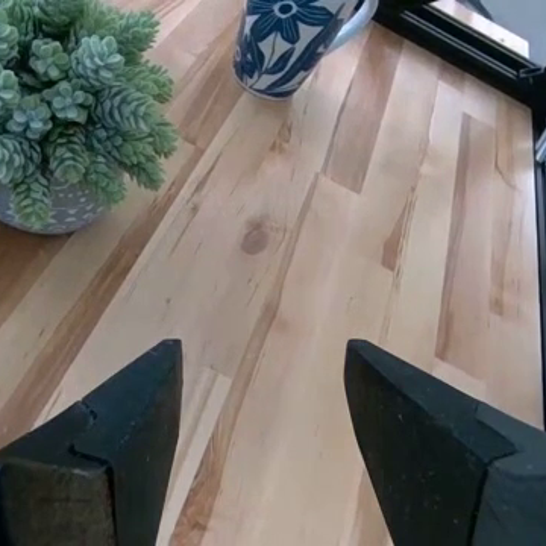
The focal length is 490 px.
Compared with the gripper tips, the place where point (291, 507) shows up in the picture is lower.
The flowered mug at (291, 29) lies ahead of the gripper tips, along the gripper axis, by 33.5cm.
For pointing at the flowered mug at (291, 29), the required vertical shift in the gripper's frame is up.
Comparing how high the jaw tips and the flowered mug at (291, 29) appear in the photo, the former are lower.
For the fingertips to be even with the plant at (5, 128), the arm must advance 12.9cm.
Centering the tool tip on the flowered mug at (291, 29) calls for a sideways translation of 4.1cm right.
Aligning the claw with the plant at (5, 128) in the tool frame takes 10.9cm left and 4.3cm up.
